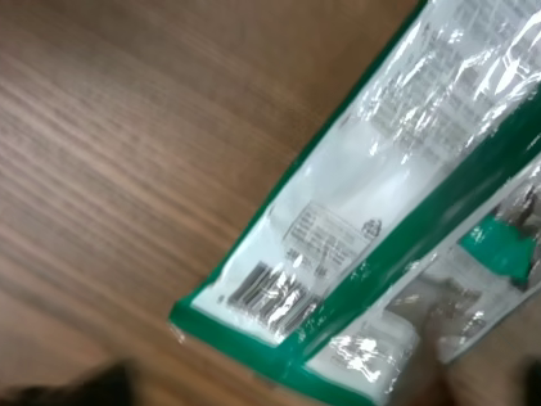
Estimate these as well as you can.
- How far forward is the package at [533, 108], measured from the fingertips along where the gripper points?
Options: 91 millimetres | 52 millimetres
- 91 millimetres
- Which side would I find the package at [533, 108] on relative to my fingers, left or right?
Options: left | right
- right
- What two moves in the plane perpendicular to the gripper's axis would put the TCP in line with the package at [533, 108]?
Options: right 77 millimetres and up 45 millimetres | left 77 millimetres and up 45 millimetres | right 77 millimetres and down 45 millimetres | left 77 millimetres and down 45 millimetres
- right 77 millimetres and up 45 millimetres
